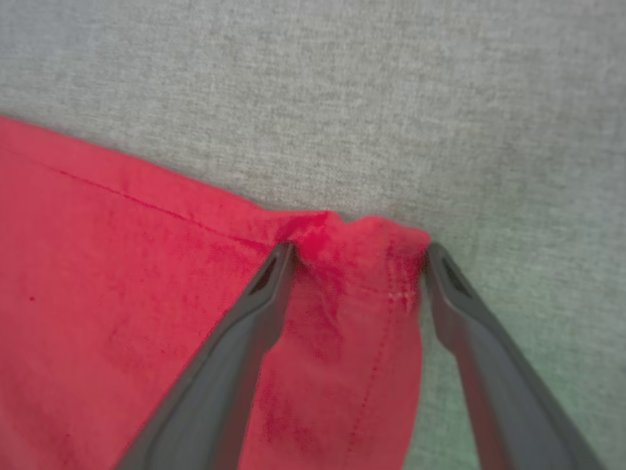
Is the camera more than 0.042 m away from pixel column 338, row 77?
Yes
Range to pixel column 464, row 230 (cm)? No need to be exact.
9 cm
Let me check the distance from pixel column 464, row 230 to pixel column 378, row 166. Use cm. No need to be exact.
3 cm
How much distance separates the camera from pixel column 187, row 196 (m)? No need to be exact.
0.11 m
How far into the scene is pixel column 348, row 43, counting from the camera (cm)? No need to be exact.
10 cm
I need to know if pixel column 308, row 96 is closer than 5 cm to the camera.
No
